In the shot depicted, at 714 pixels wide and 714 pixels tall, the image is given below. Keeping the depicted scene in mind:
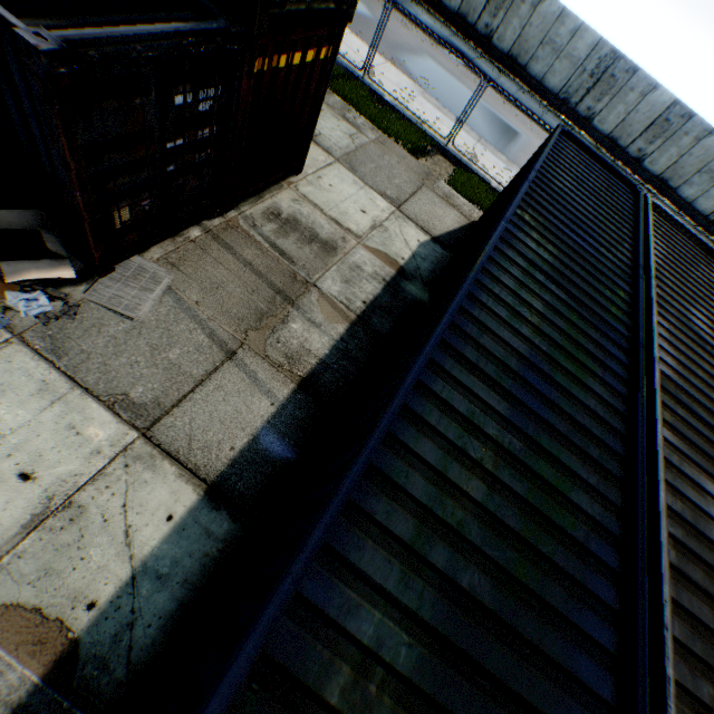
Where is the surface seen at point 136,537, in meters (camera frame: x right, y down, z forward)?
(-2.54, 2.08, 4.12)

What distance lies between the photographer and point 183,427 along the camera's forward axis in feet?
16.0

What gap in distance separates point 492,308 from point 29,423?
220 inches

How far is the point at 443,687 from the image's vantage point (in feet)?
6.72

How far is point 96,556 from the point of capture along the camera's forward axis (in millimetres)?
3908

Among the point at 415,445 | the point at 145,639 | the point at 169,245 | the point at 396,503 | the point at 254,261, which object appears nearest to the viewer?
the point at 396,503

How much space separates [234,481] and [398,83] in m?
15.5

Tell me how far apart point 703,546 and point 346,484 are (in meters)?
3.86

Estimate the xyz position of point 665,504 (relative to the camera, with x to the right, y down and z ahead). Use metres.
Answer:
(2.94, 1.41, 3.40)

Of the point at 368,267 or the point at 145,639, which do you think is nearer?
the point at 145,639

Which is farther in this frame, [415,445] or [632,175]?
[632,175]

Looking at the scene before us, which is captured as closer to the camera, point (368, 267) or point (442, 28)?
point (368, 267)

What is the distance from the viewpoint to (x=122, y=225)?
512cm

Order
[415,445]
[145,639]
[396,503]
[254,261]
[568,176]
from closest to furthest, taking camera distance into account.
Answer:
[396,503]
[415,445]
[145,639]
[254,261]
[568,176]

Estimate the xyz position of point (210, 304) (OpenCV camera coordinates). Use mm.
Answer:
(-2443, -883, 5945)

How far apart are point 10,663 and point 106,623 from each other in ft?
2.43

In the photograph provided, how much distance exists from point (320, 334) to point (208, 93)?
12.6 feet

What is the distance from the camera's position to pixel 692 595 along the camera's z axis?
3160mm

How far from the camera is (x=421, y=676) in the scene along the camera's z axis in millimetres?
2031

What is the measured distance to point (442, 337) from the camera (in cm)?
346

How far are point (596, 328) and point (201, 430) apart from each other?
18.1 feet

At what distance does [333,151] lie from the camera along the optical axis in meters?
9.62

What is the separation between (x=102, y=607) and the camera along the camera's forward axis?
373 cm
